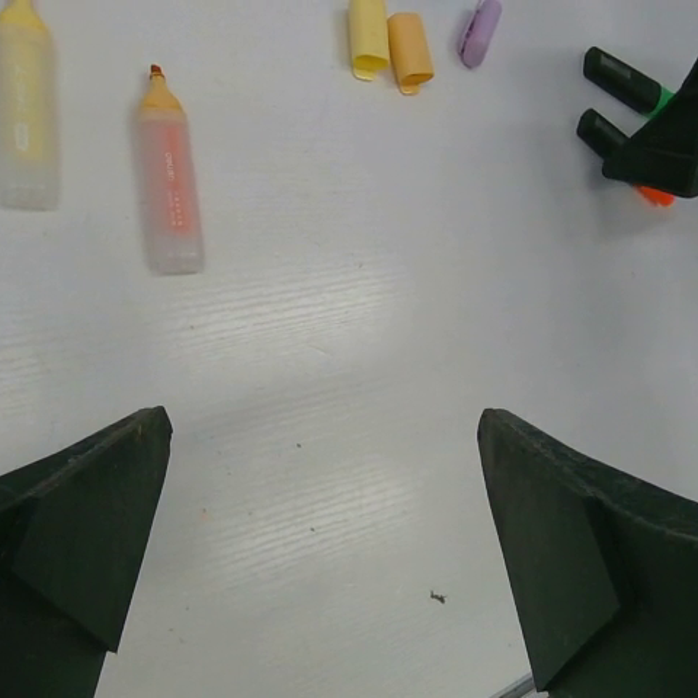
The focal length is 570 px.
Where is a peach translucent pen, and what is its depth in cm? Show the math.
Pixel: (169, 181)
Edges: (161, 68), (176, 272)
Apparent size = √((176 - 161)² + (272 - 68)²) = 205 px
Physical size ≈ 10.2 cm
Distance from the camera = focal length · physical size / apparent size = 570 · 10.2 / 205 = 28.4 cm
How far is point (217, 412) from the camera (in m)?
0.282
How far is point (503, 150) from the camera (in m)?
0.393
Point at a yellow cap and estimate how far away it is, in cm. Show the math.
Pixel: (415, 71)
Edges: (393, 57), (428, 48)
Apparent size = √((428 - 393)² + (57 - 48)²) = 36 px
Physical size ≈ 2.3 cm
Distance from the camera = focal length · physical size / apparent size = 570 · 2.3 / 36 = 36.4 cm
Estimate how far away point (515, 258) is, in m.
0.387
